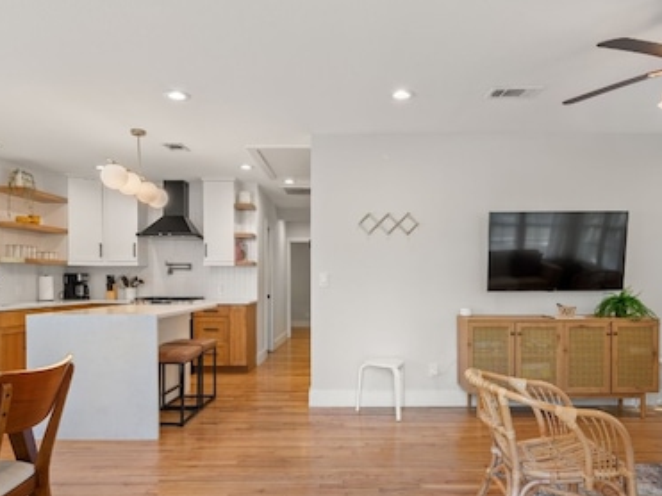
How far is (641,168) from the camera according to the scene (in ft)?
14.3

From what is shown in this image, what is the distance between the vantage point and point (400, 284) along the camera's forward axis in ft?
14.4

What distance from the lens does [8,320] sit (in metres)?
4.78

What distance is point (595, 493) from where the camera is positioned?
2.37 m

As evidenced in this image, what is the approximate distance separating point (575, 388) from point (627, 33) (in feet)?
8.79

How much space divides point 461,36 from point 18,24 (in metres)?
2.30

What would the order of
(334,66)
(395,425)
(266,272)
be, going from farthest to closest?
(266,272)
(395,425)
(334,66)

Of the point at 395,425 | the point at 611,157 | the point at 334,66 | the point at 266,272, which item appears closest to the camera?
the point at 334,66

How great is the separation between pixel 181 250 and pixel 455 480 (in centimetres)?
508

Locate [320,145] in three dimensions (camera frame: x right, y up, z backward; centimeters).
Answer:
(-9, 92, -447)

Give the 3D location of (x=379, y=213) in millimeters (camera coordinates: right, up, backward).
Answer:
(454, 303, -4433)

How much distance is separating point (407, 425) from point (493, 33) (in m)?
2.80

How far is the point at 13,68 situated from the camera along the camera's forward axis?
124 inches

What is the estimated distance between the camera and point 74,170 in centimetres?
602

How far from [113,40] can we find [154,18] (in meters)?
0.36

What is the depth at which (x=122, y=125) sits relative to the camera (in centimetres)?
425

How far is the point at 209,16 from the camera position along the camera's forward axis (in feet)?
8.31

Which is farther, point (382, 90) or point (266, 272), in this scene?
point (266, 272)

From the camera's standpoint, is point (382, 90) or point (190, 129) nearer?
point (382, 90)

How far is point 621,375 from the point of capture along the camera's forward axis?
12.6ft

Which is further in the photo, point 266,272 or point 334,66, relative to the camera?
point 266,272

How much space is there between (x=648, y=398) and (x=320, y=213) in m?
3.53

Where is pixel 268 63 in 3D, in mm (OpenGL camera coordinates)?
(-371, 1107, -3035)
